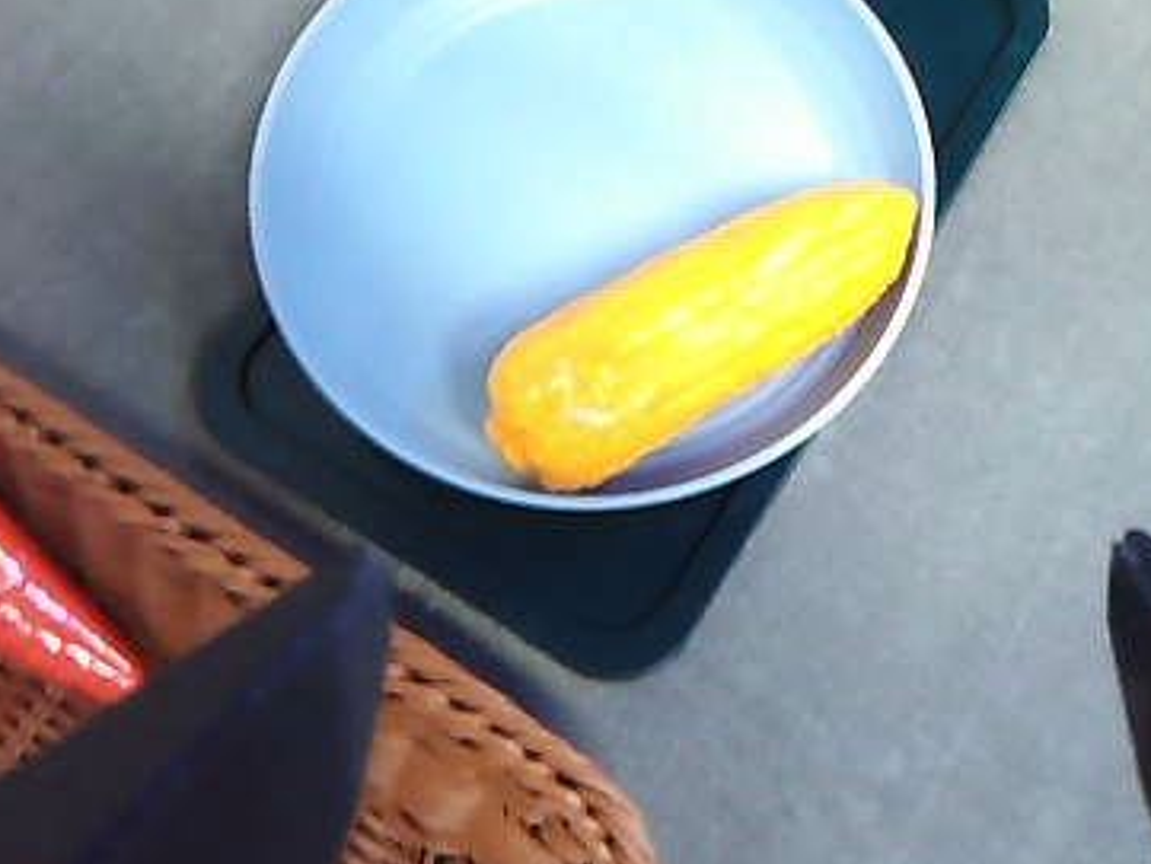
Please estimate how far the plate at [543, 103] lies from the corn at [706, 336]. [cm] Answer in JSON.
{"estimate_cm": 11.4}
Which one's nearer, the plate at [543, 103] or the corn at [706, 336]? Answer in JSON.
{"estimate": "corn"}
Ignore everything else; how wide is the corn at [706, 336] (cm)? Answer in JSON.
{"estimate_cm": 4.6}
